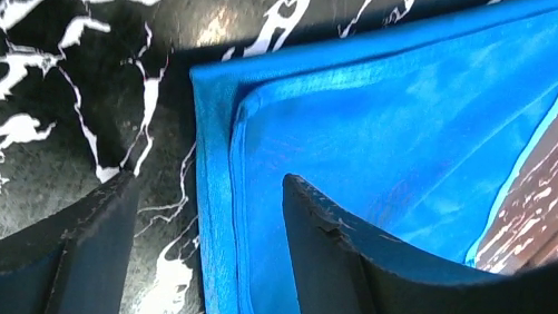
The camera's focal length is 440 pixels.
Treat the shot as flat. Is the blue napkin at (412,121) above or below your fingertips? above
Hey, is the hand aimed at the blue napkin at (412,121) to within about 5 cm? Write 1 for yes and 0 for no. 0
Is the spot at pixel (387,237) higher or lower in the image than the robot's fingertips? lower
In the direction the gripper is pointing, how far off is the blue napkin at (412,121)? 4.8 cm
